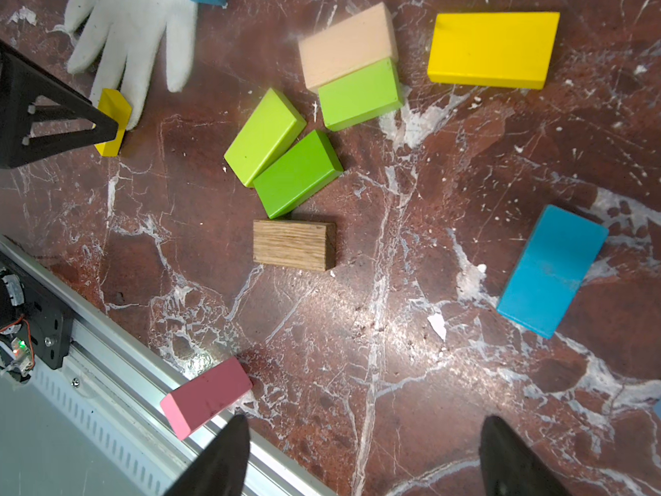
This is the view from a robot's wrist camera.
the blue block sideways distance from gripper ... 96 millimetres to the right.
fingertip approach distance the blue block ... 86 millimetres.
